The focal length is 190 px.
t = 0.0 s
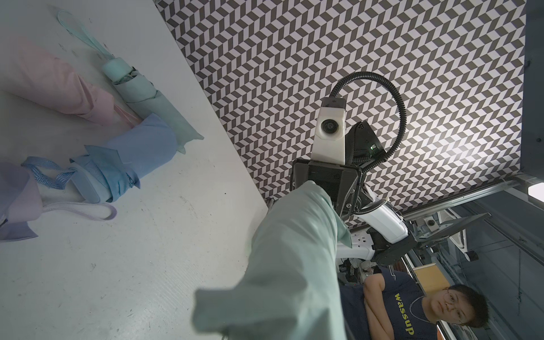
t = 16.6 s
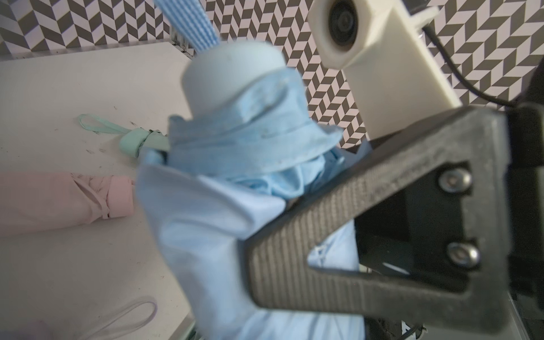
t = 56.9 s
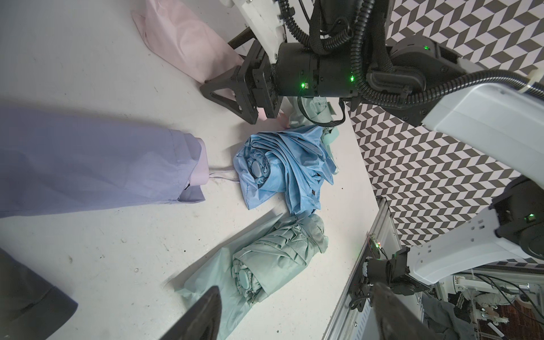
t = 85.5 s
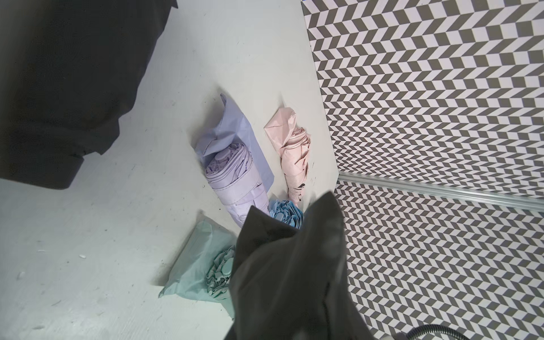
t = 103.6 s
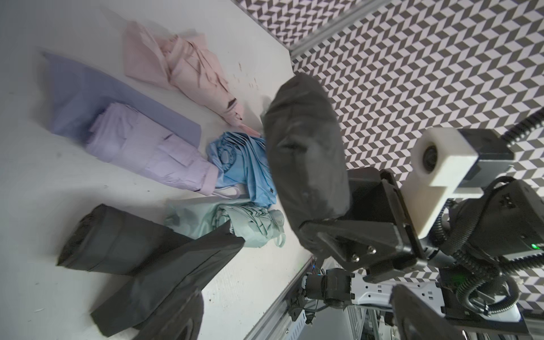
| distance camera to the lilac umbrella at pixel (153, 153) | 10 in |
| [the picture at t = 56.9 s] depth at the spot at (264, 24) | 8 in |
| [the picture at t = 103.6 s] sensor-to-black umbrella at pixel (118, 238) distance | 8 in |
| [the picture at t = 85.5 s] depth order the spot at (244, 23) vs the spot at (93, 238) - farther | the spot at (244, 23) |
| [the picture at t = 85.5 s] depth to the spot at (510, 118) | 18 in |
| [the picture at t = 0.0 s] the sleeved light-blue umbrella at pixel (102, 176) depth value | 9 in |
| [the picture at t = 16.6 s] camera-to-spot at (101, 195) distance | 9 in |
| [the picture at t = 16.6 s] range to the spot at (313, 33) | 4 in |
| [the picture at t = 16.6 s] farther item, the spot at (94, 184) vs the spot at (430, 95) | the spot at (94, 184) |
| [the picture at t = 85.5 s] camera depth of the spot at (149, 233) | 8 in |
